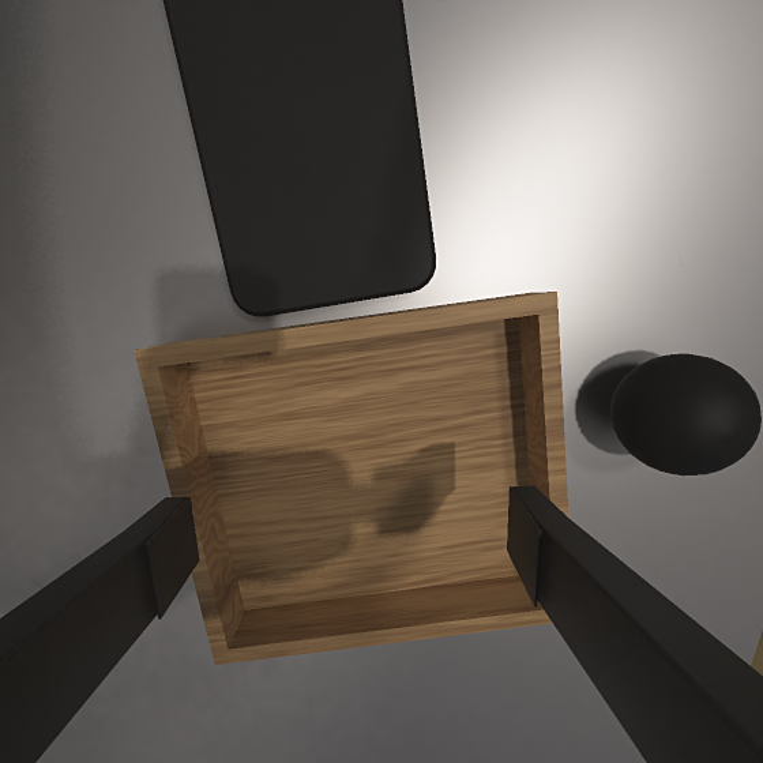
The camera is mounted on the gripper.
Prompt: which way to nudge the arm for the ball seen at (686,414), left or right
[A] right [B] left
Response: [A] right

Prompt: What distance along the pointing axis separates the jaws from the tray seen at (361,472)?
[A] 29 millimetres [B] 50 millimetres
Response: [B] 50 millimetres

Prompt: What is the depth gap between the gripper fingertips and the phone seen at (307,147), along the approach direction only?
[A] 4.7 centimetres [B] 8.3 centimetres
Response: [A] 4.7 centimetres

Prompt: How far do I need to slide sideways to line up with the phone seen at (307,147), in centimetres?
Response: left by 1.6 centimetres

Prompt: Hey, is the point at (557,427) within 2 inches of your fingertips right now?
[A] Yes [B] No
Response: [B] No

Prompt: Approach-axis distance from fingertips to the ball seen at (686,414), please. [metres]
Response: 0.015 metres

